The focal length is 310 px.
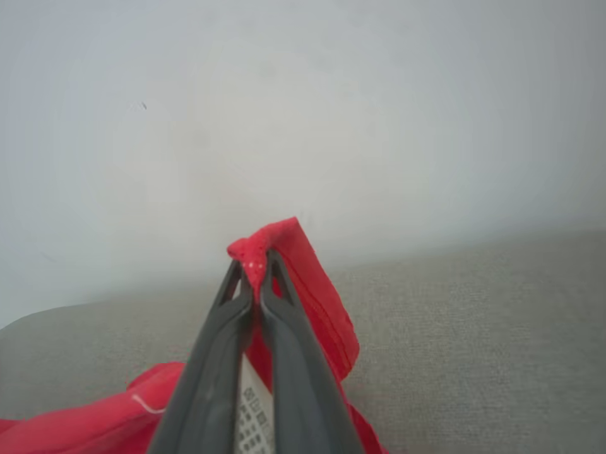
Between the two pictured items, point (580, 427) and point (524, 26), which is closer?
point (580, 427)

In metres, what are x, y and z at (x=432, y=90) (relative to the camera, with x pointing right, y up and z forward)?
(0.154, 0.164, 0.385)

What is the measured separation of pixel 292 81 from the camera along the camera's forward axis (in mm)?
391

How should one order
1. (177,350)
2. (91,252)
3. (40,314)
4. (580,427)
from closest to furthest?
1. (580,427)
2. (177,350)
3. (40,314)
4. (91,252)

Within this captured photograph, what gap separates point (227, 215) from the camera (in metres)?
0.500

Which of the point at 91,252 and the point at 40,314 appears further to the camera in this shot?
the point at 91,252

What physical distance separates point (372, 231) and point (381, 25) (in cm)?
27.2

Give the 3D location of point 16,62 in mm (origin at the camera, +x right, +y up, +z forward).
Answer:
(-431, 251, 404)

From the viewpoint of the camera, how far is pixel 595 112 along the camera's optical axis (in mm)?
381

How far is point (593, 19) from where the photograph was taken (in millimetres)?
334

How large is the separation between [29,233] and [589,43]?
36.34 inches

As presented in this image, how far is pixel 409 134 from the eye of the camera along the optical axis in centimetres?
41.3

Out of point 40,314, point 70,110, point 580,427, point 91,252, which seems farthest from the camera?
point 91,252

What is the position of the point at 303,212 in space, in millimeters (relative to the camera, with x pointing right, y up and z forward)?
(0, 22, 486)

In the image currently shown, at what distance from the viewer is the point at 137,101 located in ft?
1.376

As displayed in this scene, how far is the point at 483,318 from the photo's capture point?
292 mm

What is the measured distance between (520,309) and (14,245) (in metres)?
0.866

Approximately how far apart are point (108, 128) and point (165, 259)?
0.817 feet

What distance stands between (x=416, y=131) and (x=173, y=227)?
0.407 m

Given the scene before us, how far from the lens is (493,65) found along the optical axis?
1.199ft

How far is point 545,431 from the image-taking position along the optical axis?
0.682ft

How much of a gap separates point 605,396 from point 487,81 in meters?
0.324

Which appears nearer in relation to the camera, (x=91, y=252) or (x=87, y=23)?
(x=87, y=23)
